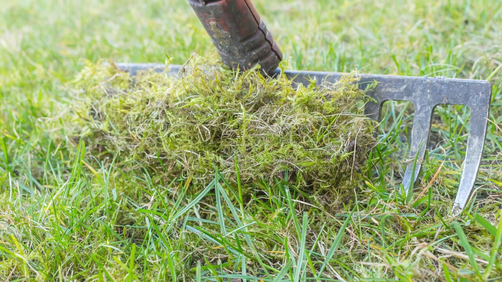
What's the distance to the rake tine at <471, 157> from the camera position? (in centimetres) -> 29.3 cm.
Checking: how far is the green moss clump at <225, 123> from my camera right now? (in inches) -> 12.1 in.
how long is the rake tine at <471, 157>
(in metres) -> 0.069 m.
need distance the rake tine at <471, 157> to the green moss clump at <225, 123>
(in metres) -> 0.162 m.
